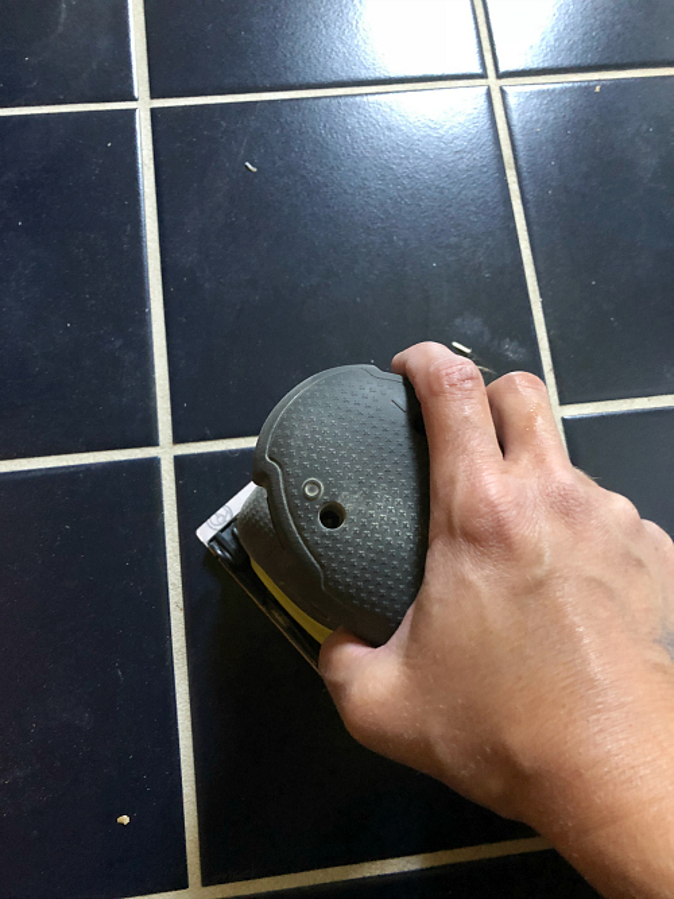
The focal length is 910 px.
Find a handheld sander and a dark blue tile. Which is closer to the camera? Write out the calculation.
Handheld sander: at (332, 508), depth ~ 35.1 cm
Dark blue tile: at (289, 733), depth ~ 45.1 cm
Depths: 35.1 < 45.1
Answer: handheld sander
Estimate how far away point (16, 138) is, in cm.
50.6
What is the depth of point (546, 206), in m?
0.52
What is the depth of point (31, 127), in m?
0.51
